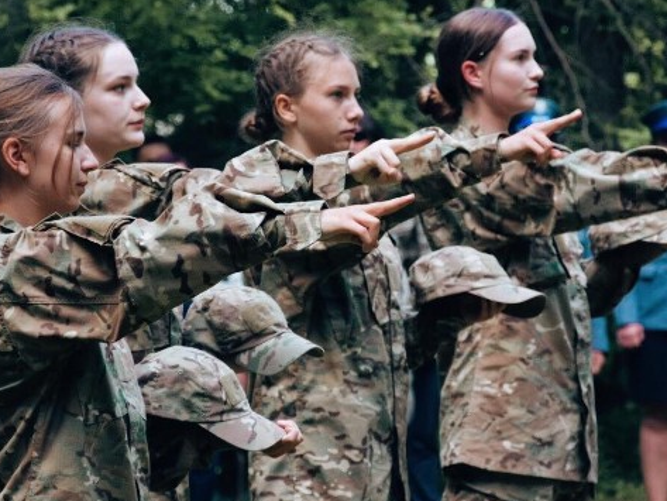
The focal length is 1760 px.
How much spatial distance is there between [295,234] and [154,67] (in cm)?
760

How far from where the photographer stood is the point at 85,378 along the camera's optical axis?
11.9 feet

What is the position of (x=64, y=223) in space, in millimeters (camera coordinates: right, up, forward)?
(-512, 51, 3353)

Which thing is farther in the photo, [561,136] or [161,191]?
[561,136]

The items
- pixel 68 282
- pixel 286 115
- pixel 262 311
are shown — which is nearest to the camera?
pixel 68 282

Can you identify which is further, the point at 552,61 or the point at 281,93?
the point at 552,61

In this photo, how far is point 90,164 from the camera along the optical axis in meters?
3.89

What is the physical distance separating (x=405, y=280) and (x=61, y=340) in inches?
99.5

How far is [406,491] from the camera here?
5260mm

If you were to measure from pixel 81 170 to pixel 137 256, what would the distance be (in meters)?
0.64

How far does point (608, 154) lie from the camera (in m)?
5.33

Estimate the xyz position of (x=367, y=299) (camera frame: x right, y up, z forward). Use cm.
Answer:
(10, -15, 521)

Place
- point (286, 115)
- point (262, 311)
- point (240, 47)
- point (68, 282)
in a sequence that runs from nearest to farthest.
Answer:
point (68, 282) < point (262, 311) < point (286, 115) < point (240, 47)

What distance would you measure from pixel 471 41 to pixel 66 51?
151 cm

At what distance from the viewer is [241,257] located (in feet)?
10.8

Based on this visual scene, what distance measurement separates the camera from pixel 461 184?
4516mm

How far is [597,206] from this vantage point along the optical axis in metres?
5.21

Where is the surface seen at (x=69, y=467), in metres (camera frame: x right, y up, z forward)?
(-0.53, -0.44, 3.57)

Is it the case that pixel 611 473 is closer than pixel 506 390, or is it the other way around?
pixel 506 390

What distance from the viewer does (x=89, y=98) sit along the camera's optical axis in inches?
187

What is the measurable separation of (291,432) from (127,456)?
0.42 m

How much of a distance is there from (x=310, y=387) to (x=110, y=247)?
1862 millimetres

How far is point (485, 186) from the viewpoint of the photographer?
17.5 feet
